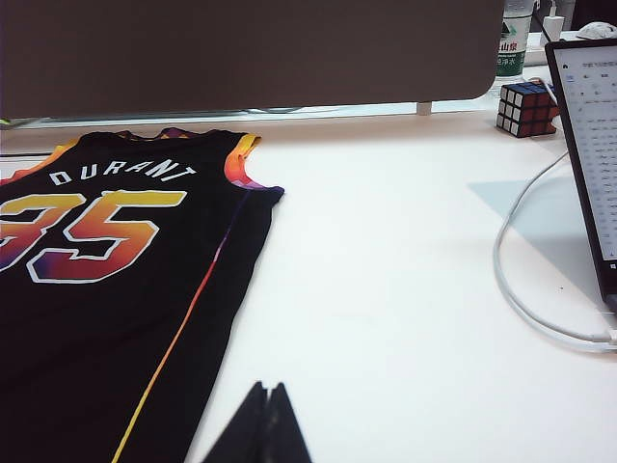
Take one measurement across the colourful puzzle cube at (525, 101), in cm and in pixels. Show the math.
True size ≈ 7.6 cm
Endpoints: (523, 82), (529, 136)
Apparent size = √((529 - 523)² + (136 - 82)²) = 54 px
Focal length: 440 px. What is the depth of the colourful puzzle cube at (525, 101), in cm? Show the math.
Distance = focal length · true size / apparent size = 440 · 7.6 / 54 = 61.9 cm
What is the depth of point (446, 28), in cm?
62.9
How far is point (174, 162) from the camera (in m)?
0.60
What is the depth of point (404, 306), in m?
0.33
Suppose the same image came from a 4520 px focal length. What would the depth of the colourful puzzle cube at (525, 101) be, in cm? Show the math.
Distance = focal length · true size / apparent size = 4520 · 7.6 / 54 = 636.1 cm
